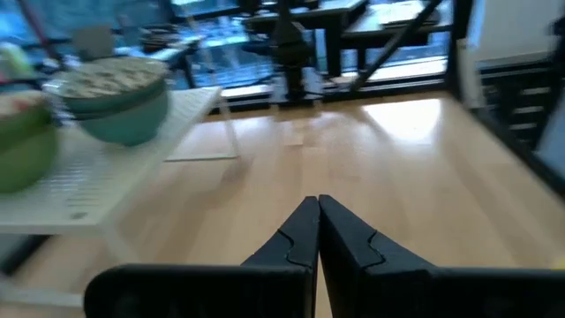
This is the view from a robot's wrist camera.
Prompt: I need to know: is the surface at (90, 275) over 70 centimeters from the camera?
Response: nope

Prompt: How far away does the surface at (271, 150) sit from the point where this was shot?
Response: 56.5 centimeters

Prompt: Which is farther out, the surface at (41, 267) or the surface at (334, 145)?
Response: the surface at (334, 145)

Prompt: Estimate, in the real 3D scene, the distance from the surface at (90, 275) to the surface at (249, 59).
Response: 305.1 centimeters

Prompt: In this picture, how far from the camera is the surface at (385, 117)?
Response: 60.4 centimeters

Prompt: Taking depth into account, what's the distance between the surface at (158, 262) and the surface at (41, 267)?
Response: 17.1 centimeters

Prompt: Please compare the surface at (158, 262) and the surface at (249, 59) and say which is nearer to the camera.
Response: the surface at (158, 262)

